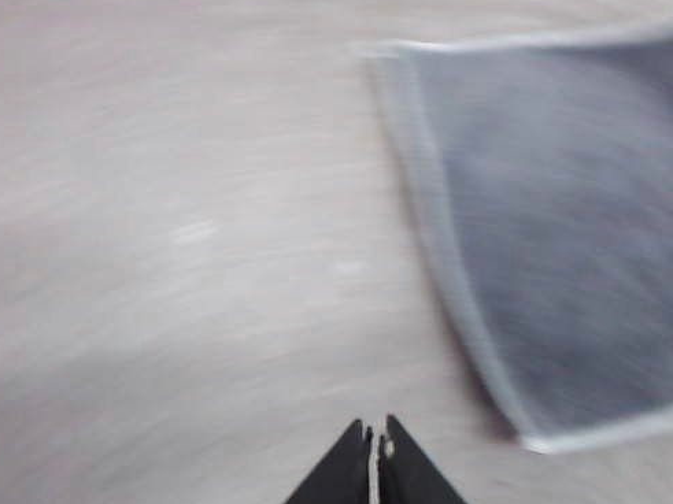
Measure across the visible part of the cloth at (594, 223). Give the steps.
Real span ≈ 25.7 cm
Edges: (539, 36), (656, 432)
Span in the image = √((656 − 539)² + (432 − 36)²) = 413 px
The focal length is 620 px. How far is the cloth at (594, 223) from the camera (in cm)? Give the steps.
Depth = focal length × real span / span in the image = 620 × 25.7 / 413 = 38.6 cm
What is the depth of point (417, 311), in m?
0.31
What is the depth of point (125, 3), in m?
0.34
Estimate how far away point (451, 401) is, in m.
0.30
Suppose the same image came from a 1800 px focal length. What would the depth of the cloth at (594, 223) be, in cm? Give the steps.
Depth = focal length × real span / span in the image = 1800 × 25.7 / 413 = 112.0 cm
